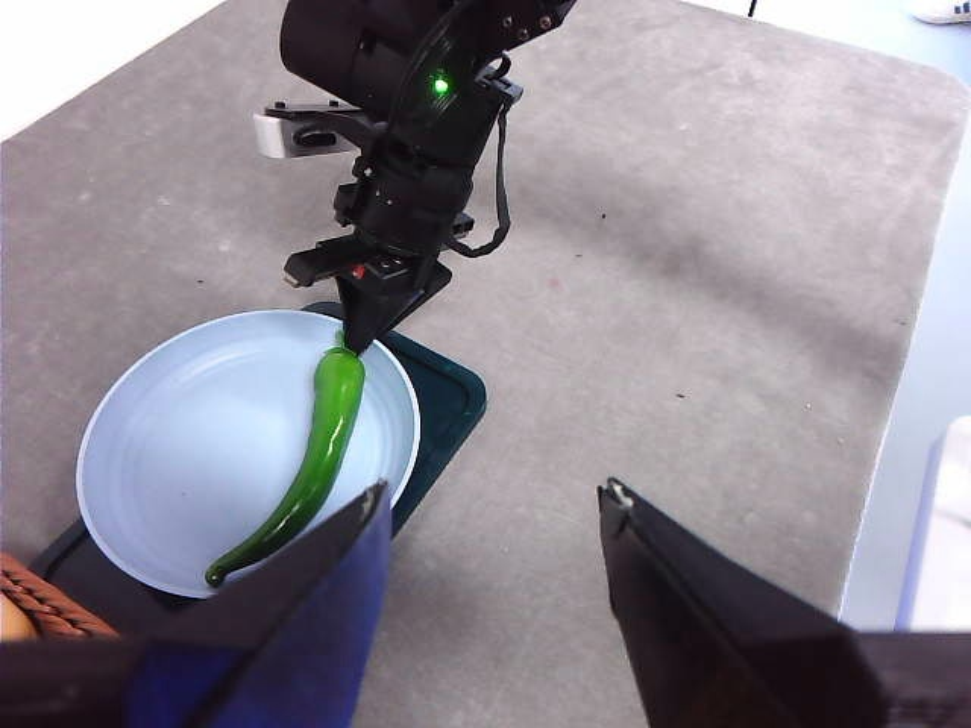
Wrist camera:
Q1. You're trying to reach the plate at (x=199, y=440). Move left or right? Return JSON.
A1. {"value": "left"}

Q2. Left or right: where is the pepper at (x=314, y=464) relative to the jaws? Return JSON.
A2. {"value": "left"}

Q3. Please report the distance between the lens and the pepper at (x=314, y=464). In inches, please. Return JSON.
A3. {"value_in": 16.1}

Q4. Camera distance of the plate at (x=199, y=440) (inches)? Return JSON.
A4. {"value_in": 16.8}

